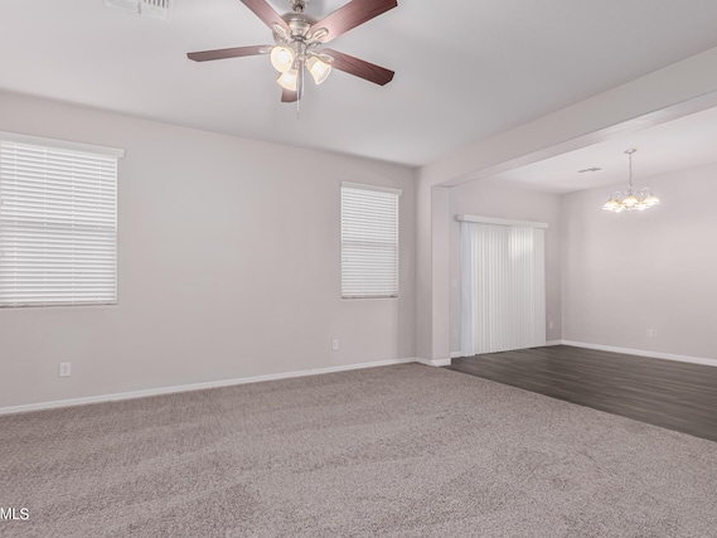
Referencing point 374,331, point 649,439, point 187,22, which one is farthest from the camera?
point 374,331

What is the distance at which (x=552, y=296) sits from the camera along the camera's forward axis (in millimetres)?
7522

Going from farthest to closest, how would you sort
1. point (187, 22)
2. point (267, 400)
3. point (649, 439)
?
point (267, 400)
point (649, 439)
point (187, 22)

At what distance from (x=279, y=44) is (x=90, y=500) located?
2776 mm

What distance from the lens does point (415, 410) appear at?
3.58 metres

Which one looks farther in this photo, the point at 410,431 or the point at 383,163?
the point at 383,163

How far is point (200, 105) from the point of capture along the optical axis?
11.9ft

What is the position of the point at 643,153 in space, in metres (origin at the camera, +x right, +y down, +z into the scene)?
(3.57, -1.46, 5.08)

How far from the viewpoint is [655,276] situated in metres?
6.26

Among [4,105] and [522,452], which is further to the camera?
[4,105]

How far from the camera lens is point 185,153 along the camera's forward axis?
416 centimetres

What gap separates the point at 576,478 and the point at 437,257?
346 cm

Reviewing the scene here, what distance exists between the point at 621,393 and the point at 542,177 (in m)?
3.41

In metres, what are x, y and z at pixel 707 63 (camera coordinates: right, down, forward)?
(2.44, -1.44, 2.85)

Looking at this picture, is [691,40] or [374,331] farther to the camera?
[374,331]

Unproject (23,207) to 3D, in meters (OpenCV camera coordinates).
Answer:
(-3.00, -0.55, 3.41)

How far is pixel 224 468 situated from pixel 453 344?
4.37 m

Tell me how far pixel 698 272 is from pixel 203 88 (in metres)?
6.84

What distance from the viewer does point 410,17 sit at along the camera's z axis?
245 cm

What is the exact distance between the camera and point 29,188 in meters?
3.44

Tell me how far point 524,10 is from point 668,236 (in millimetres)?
5324

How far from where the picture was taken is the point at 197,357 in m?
4.17

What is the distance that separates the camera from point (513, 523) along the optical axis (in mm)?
1928
